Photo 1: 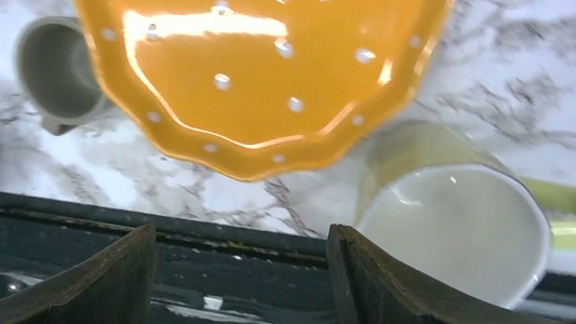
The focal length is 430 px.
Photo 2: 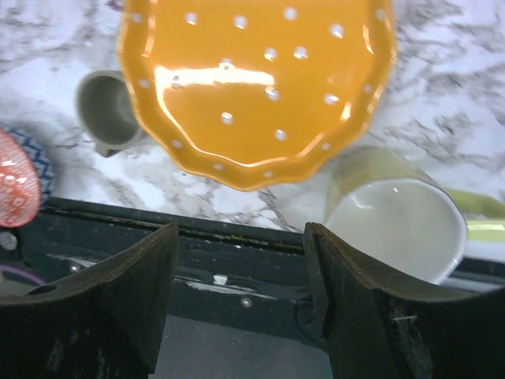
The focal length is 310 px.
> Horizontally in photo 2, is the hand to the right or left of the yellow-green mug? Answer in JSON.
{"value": "left"}
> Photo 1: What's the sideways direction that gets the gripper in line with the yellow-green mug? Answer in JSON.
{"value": "right"}
